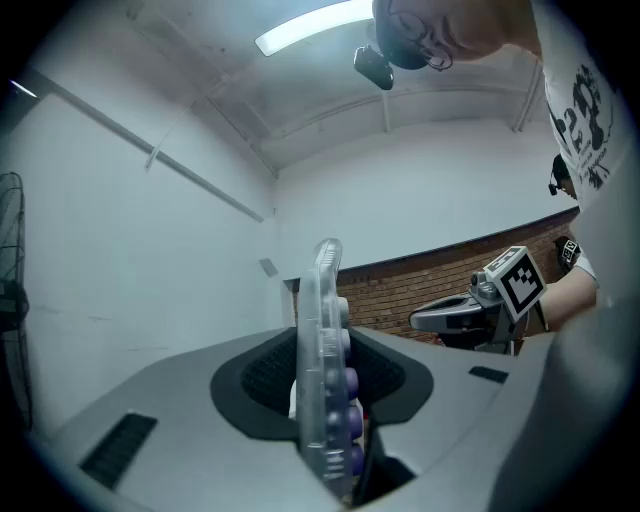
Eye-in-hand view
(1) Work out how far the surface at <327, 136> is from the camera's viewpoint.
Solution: 1.9 m.
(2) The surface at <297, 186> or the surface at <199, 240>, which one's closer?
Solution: The surface at <199, 240>.
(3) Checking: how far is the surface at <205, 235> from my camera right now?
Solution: 1.1 m.
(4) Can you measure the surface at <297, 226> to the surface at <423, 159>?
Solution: 1.9 m.
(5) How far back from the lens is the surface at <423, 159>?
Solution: 1.5 m.
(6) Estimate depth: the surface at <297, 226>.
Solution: 1.9 m.
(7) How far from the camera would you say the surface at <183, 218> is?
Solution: 0.9 m.
